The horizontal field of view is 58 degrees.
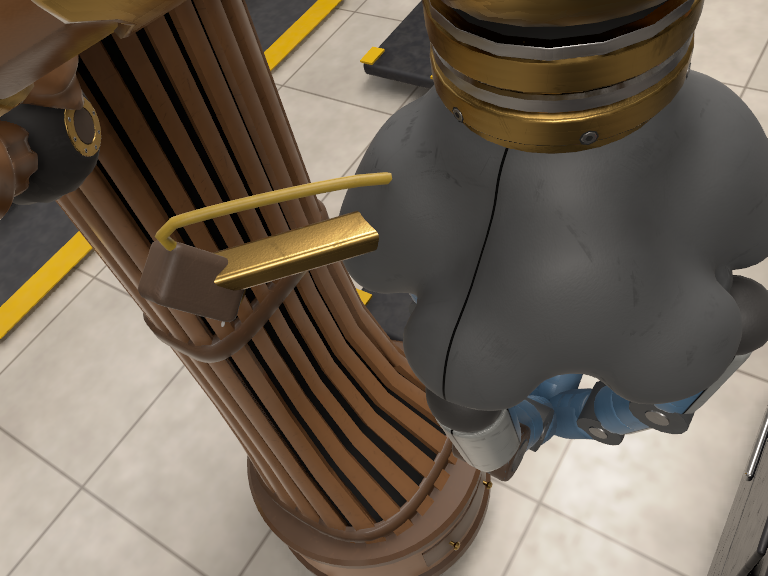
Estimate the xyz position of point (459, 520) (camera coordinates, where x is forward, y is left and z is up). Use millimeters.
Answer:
(1626, -177, -544)

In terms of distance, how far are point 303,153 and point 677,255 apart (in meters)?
2.74

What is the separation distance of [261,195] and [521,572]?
174.6 cm

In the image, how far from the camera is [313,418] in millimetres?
1416

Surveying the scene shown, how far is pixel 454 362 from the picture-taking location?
6.99 inches

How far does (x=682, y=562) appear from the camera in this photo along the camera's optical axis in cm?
167.1

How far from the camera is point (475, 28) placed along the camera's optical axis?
14.4 cm

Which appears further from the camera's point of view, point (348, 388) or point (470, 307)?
point (348, 388)

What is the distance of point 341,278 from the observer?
139.0 centimetres

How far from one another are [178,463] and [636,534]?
1.29m

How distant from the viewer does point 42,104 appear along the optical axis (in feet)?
1.87

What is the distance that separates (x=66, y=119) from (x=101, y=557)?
1.71m

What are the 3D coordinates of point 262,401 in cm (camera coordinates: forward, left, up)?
(130.5, 22.8, -21.3)

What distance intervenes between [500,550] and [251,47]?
136.3 cm

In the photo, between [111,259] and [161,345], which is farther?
[161,345]

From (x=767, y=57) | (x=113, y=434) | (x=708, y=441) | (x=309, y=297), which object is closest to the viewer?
(x=309, y=297)

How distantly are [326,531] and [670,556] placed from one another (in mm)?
840

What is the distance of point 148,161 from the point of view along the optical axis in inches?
34.82

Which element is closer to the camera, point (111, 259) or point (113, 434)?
point (111, 259)

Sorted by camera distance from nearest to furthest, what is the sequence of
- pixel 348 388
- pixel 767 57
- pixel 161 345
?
1. pixel 348 388
2. pixel 161 345
3. pixel 767 57

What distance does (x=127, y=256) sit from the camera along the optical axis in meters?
0.99

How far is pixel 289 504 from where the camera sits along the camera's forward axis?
1590mm

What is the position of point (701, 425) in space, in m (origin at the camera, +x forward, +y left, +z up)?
(1.863, -0.852, -0.369)
